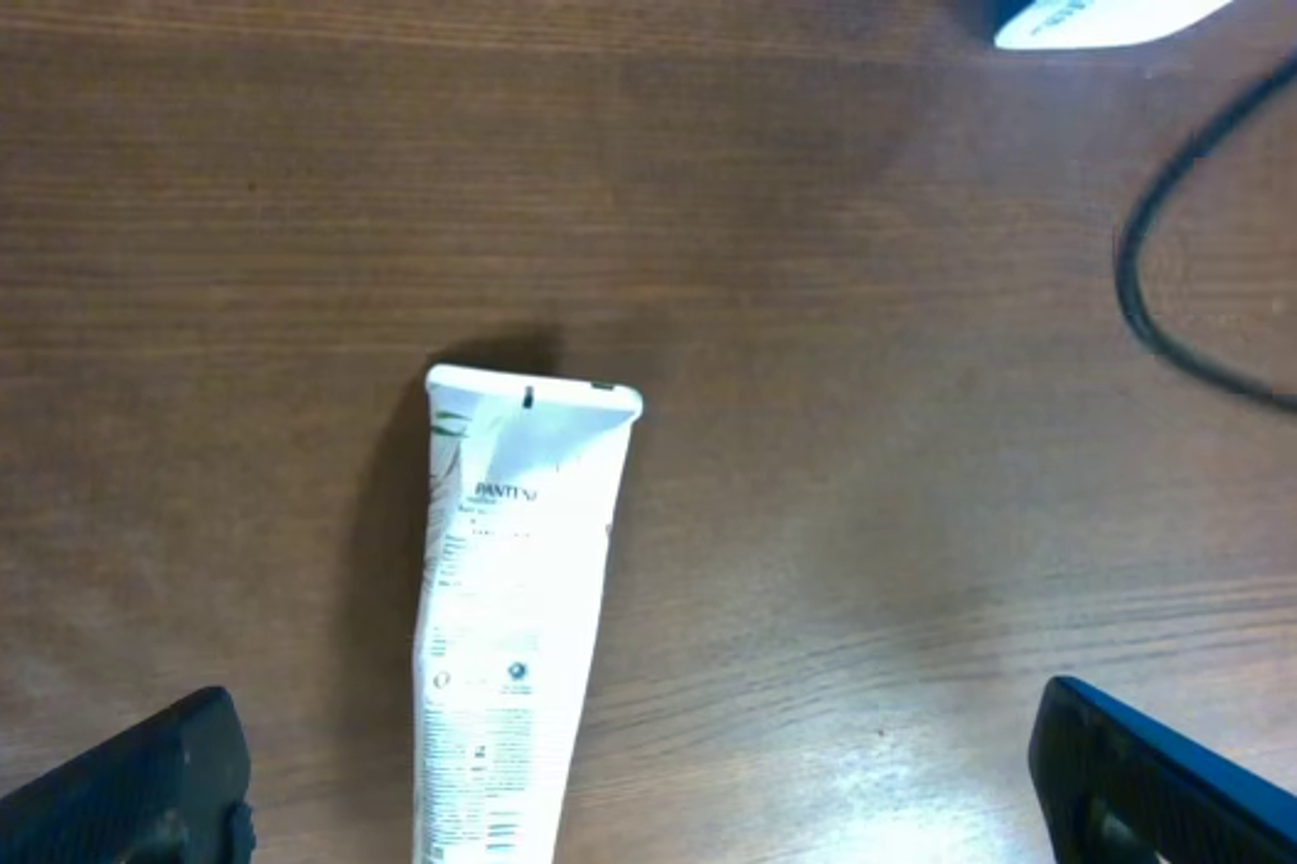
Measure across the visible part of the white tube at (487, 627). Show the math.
Physical size ≈ 6.0 cm
Edge pixels: (420, 624), (595, 632)
Size in the image = √((595 − 420)² + (632 − 624)²) = 175 px
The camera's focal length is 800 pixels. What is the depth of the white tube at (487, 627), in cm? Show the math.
Distance from the camera = focal length × physical size ÷ size in the image = 800 × 6.0 ÷ 175 = 27.4 cm
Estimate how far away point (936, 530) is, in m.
0.349
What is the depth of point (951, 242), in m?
0.327
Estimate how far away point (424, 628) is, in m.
0.267
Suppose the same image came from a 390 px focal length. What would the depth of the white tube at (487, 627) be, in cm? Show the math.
Distance from the camera = focal length × physical size ÷ size in the image = 390 × 6.0 ÷ 175 = 13.4 cm
